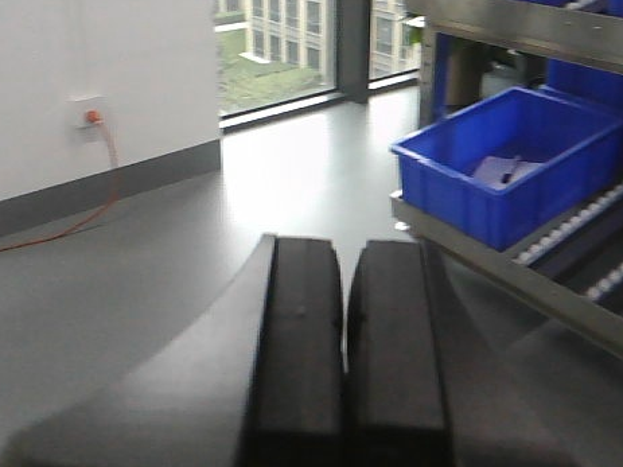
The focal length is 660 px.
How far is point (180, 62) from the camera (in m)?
2.210
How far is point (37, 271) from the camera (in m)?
1.711
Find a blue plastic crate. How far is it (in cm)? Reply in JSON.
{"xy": [557, 181], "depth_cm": 155.9}
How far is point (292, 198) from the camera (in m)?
2.068
